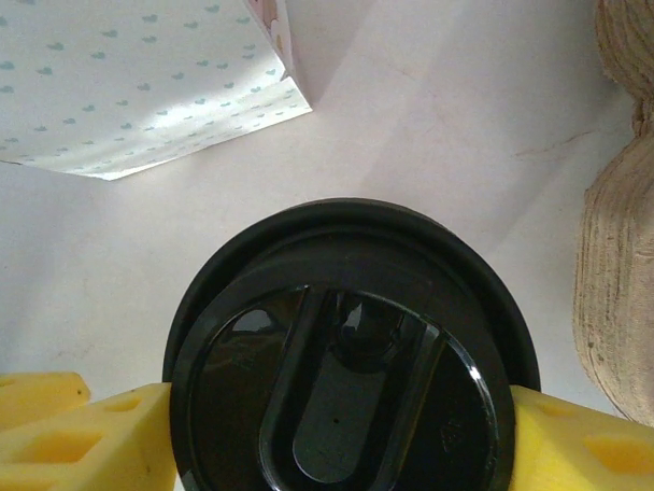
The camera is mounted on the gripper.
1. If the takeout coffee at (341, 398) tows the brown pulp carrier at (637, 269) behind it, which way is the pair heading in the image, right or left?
Left
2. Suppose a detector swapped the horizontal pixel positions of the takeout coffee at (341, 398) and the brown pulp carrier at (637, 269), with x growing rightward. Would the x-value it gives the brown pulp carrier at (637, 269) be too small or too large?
Too small
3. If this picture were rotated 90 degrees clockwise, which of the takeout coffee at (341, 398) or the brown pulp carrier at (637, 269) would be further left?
The takeout coffee
